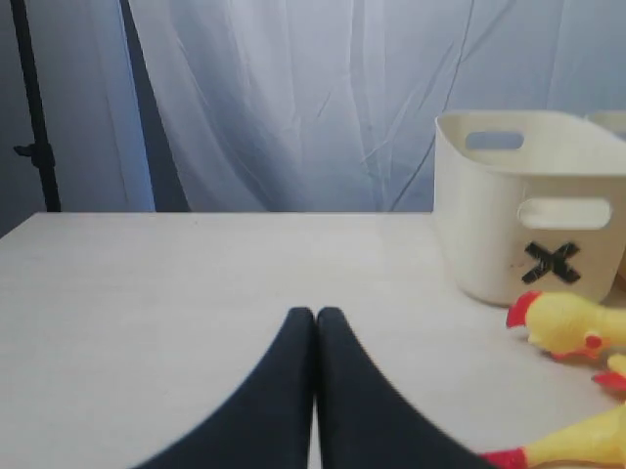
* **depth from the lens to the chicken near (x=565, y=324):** 16 inches
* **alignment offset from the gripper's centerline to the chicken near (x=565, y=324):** right 8 inches, down 6 inches
